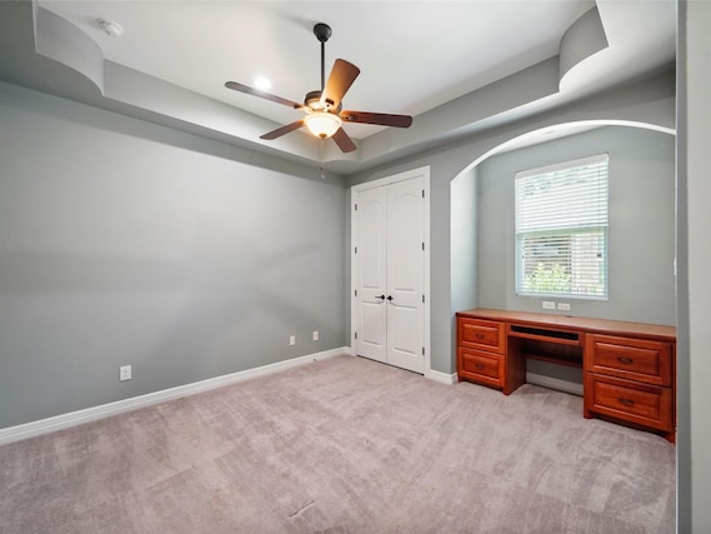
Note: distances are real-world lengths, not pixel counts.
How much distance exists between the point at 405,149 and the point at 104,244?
10.4 ft

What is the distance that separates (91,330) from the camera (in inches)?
110

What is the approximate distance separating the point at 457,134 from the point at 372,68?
1.13m

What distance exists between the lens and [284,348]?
13.2 ft

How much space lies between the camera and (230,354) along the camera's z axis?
11.7ft

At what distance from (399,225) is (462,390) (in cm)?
211

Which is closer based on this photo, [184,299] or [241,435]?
[241,435]

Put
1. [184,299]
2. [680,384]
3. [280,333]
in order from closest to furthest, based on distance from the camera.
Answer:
[680,384], [184,299], [280,333]

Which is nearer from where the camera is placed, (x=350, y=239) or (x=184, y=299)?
(x=184, y=299)

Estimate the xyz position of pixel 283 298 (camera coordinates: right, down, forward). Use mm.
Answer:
(-926, 406, 4039)

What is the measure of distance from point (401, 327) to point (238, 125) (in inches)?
119

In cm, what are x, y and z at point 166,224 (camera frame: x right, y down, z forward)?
(-187, -43, 318)

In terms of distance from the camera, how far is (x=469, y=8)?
1.99 m

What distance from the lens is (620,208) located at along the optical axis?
284 centimetres

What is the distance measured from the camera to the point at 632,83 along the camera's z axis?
2.24 metres

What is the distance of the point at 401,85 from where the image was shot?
290cm

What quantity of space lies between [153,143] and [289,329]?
2.52 m

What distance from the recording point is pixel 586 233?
305 cm

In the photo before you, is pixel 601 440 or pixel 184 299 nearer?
pixel 601 440

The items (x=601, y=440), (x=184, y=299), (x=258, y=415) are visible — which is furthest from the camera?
(x=184, y=299)

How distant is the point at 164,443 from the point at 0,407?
1238mm

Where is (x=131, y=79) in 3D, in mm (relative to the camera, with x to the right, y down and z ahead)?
(-1919, -1621, 2757)

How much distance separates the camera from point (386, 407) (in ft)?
9.41
